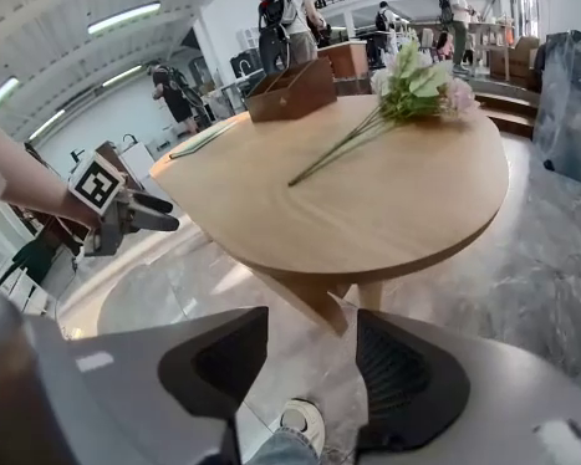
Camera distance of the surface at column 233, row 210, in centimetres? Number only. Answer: 18.3
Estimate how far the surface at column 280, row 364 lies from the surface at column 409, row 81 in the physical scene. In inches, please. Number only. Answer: 25.7
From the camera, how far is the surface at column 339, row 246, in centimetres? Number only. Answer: 11.3
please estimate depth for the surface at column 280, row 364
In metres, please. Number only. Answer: 0.456
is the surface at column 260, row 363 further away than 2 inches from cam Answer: Yes
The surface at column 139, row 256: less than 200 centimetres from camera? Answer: Yes
